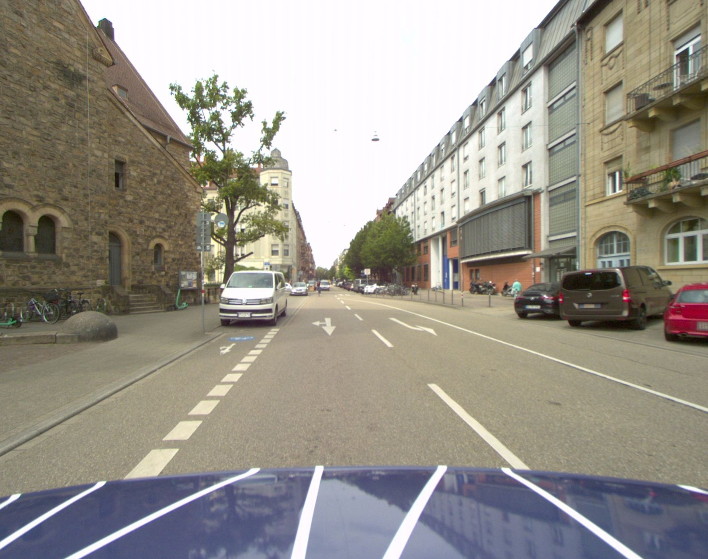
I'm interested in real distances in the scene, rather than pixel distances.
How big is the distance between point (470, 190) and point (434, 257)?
14.3 m

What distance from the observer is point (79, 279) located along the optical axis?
13.1 m

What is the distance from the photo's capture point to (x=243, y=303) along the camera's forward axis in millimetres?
11313

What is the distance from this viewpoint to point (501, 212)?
29.1 metres

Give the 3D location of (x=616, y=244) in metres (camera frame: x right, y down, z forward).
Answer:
(13.06, -1.74, 19.69)

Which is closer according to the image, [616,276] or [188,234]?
[616,276]

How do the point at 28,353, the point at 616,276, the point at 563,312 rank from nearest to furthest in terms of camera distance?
1. the point at 28,353
2. the point at 616,276
3. the point at 563,312

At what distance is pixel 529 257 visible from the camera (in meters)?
24.5

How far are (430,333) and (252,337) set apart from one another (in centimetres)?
552

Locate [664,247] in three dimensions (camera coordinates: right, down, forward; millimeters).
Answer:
(12842, -1303, 16561)

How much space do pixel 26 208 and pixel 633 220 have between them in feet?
82.5

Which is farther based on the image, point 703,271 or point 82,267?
point 703,271

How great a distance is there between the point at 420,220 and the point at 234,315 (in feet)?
155

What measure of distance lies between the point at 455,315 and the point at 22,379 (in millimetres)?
16356

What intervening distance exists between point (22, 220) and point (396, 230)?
43.4 meters

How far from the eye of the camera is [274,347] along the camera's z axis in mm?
8993

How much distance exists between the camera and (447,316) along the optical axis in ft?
57.5

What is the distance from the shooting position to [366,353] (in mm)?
8351

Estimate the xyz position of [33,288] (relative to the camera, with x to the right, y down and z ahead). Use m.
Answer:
(-11.17, 0.30, 11.59)

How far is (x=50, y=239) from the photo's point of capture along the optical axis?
1258cm

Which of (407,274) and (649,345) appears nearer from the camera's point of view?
(649,345)

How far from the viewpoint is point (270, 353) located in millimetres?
8303

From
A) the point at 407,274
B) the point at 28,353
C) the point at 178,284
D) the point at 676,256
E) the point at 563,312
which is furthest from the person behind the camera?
the point at 407,274
